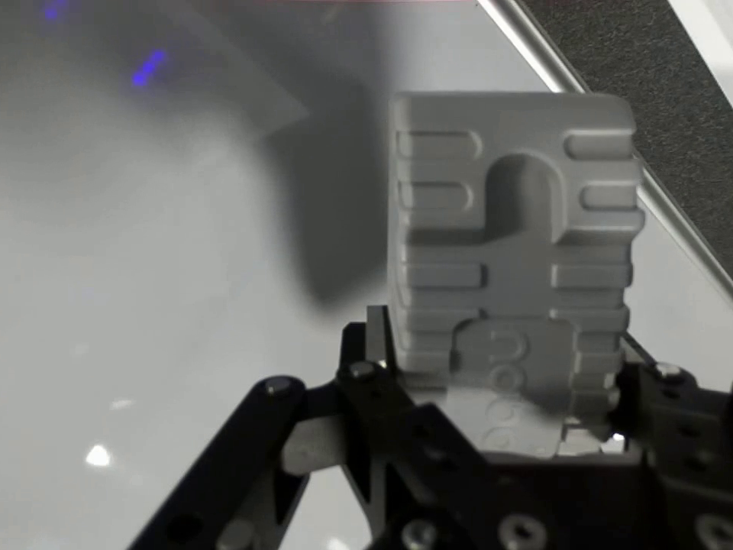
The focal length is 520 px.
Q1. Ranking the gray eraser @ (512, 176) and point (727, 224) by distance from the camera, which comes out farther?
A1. Point (727, 224).

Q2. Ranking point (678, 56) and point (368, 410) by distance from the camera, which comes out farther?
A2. Point (678, 56).

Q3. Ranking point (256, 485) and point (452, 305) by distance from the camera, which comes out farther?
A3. Point (452, 305).

